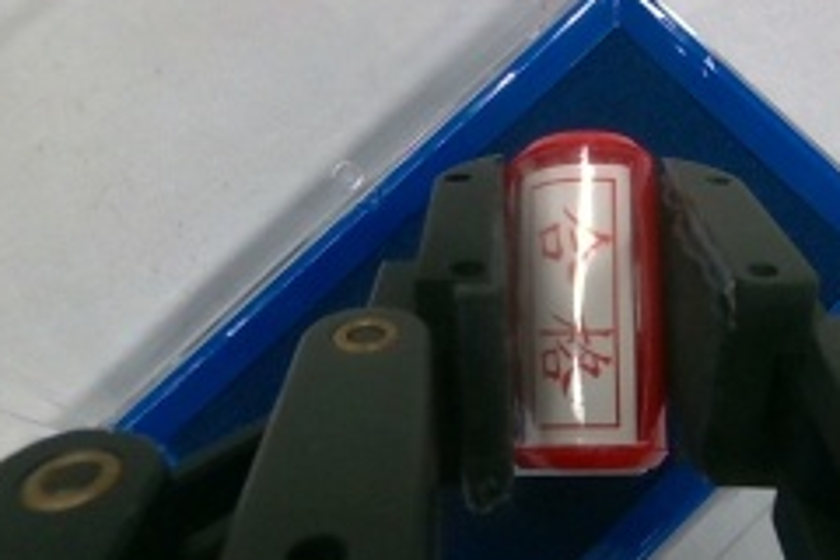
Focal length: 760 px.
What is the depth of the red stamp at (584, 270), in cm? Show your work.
Real size ~ 4.7 cm
Endpoints: (580, 131), (590, 473)
Apparent size = sqrt((590 - 580)**2 + (473 - 131)**2) = 342 px
Distance = focal length * real size / apparent size = 760 * 4.7 / 342 = 10.4 cm
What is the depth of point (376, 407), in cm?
6.9
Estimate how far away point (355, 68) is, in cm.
16.4
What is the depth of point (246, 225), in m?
0.160
